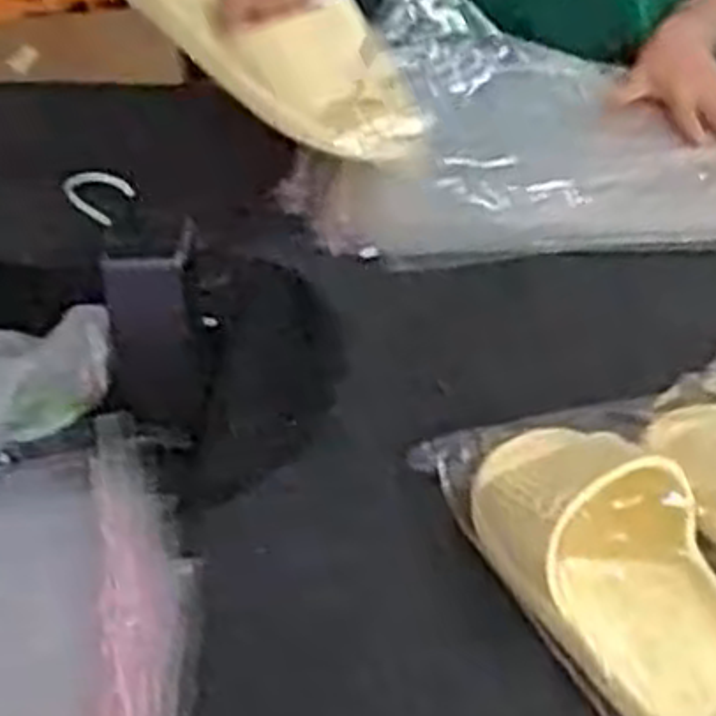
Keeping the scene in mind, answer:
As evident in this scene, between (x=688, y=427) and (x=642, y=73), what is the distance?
0.565m

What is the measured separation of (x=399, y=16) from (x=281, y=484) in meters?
0.465

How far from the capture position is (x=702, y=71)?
1248mm

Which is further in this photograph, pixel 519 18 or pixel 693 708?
pixel 519 18

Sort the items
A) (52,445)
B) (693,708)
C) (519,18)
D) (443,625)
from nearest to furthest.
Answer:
(693,708) < (443,625) < (52,445) < (519,18)

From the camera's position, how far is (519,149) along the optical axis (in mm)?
1033

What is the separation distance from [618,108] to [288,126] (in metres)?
0.351

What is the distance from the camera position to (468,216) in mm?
1003

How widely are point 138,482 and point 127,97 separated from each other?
517 millimetres

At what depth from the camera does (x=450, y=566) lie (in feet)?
2.428

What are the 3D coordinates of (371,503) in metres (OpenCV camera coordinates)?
(0.008, 0.084, 0.773)

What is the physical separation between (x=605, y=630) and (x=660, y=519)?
0.230ft

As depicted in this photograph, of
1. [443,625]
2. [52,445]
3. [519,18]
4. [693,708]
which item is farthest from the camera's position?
[519,18]

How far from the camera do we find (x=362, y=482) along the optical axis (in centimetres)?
78.0

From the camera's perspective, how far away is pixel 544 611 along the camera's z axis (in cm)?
69.0

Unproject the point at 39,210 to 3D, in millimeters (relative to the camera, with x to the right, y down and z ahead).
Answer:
(-242, -112, 1036)

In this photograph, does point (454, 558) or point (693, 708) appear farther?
point (454, 558)

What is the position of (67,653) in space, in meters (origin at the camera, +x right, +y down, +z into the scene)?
(-0.144, 0.147, 0.665)

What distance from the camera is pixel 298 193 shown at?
39.95 inches

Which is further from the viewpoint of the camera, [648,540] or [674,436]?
[674,436]

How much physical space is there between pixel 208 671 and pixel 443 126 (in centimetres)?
51.4

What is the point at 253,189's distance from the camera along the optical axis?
1073 millimetres

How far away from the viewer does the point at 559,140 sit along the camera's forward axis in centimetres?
103.6
